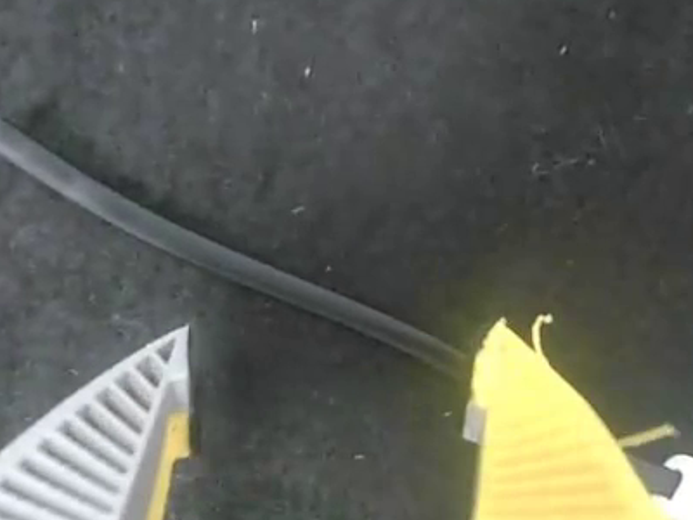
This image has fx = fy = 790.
Q: Give me the depth of the surface at column 302, row 146. (in m)
A: 0.130 m
Q: What is the distance between the camera and the surface at column 23, row 222 (m)?
A: 0.125 m
Q: Please compare the surface at column 9, row 470 and the surface at column 484, row 252 and say which is nearer to the camera.
A: The surface at column 9, row 470
